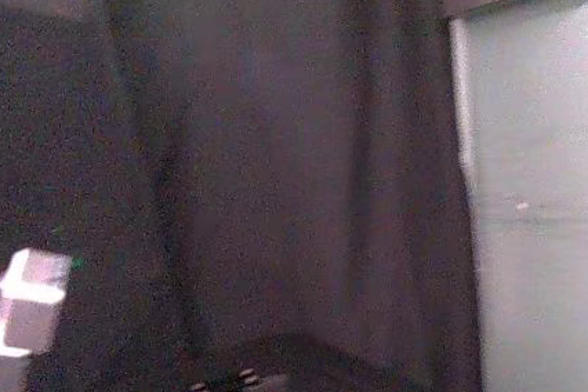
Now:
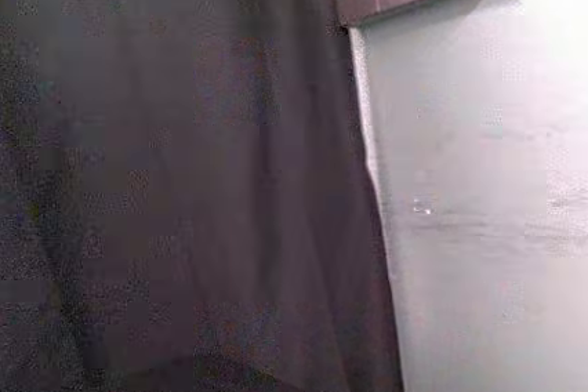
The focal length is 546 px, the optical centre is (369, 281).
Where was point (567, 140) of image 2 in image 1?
out of view
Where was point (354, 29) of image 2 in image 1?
[457, 21]
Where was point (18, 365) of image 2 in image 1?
[130, 335]
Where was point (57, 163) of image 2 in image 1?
[172, 147]
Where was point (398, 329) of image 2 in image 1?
[481, 321]
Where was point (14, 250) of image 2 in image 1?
[132, 228]
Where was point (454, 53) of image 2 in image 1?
[562, 46]
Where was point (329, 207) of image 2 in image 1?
[421, 198]
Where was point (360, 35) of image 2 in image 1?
[464, 26]
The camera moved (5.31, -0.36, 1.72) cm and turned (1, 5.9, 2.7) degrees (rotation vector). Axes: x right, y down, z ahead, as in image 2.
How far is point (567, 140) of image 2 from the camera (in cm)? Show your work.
Same point in image 1: out of view, so can't triangulate
Depth by eye ≈ 67.5 cm
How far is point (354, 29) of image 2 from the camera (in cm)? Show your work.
Same point in image 1: (457, 21)
Lens distortion: small
With the camera's turn undone = (457, 21) rotated by (-1, -5.9, -2.7) degrees = (388, 33)
Disparity in x = 388 - 354 = 34 px
Pixels from centre = 388 - 369 = 19 px
Depth = (focal length * move right - pixels from centre * move ahead) / disparity = (546 * 5.31 - 19 * 1.72) / 34 = (2899.26 - 32.68) / 34 = 2866.58 / 34 = 84.3 cm
